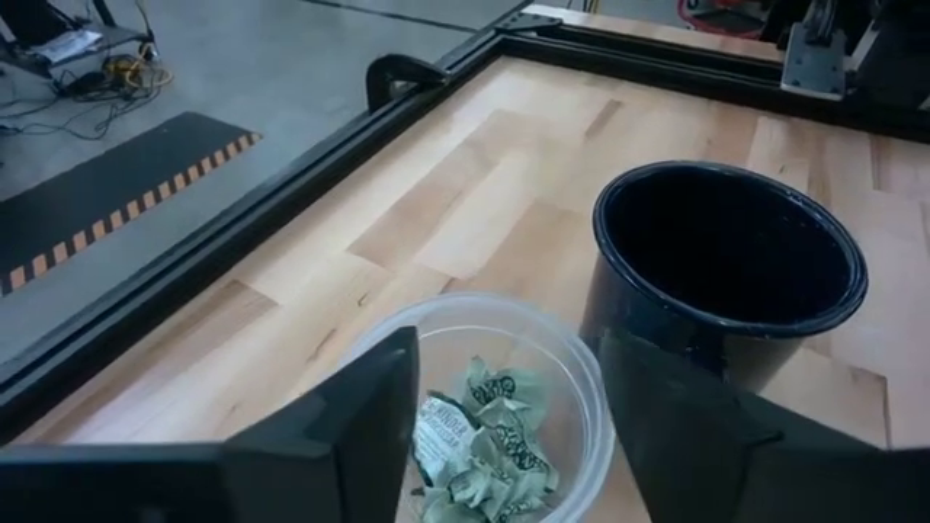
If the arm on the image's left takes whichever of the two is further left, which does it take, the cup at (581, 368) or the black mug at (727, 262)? The cup
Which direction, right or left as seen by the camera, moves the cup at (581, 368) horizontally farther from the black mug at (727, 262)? Left
